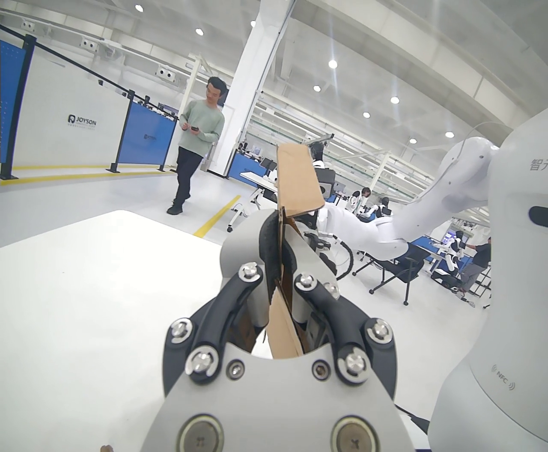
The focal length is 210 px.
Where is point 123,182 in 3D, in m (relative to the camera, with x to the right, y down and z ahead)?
(-2.263, -0.629, 2.863)

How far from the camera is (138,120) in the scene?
3101 millimetres

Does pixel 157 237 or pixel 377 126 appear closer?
pixel 157 237

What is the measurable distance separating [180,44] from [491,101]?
252.62 inches

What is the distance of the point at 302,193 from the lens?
125 millimetres

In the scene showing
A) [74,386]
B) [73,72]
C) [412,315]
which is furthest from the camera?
[412,315]

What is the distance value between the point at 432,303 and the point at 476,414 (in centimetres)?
399.4

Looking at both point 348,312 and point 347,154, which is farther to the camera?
point 347,154

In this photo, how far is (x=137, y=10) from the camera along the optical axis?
12.743 feet

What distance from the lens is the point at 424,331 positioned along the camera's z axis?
2.366m

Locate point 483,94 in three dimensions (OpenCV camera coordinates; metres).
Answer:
(3.252, -2.108, 2.910)

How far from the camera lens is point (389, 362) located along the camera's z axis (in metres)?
0.063

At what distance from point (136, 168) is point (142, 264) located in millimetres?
4149

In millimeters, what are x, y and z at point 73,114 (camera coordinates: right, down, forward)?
(-2273, -1230, 2080)

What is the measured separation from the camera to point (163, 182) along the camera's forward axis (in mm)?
3768

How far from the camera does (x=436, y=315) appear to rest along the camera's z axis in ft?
9.674

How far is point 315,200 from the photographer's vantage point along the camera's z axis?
0.123 meters

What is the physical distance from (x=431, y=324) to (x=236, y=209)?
3581mm

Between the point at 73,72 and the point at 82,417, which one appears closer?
the point at 82,417

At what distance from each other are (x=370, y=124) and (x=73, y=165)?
6.374m

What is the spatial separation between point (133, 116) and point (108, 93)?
2.018 ft

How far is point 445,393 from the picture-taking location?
1.068 ft

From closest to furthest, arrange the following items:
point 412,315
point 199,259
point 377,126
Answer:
point 199,259, point 412,315, point 377,126
